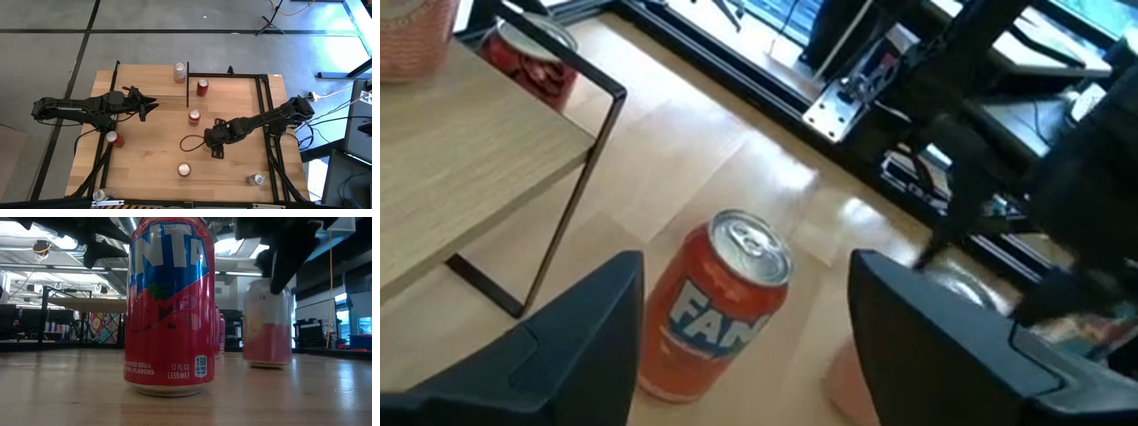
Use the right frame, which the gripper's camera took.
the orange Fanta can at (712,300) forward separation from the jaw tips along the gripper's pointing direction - 0.173 meters
